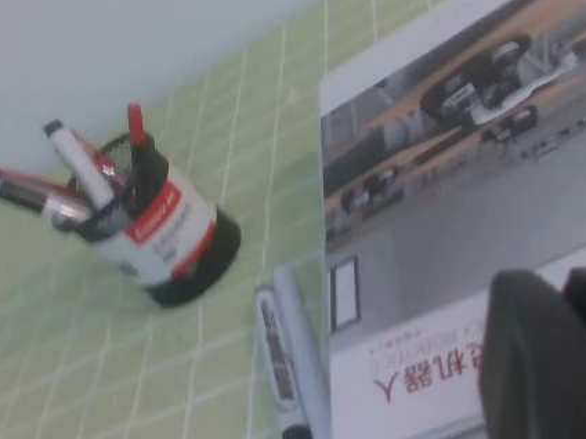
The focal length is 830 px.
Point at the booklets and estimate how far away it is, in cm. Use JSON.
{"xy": [489, 160], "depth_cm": 37.2}
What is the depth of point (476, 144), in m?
0.386
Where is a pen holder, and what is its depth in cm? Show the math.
Pixel: (173, 236)
Endpoints: (120, 268), (185, 179)
Apparent size = sqrt((185 - 120)^2 + (268 - 179)^2) = 110 px
Actual size: about 7.5 cm
Distance from the camera = focal length * actual size / apparent size = 830 * 7.5 / 110 = 56.6 cm
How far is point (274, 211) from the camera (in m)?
0.578
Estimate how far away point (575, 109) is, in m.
0.357
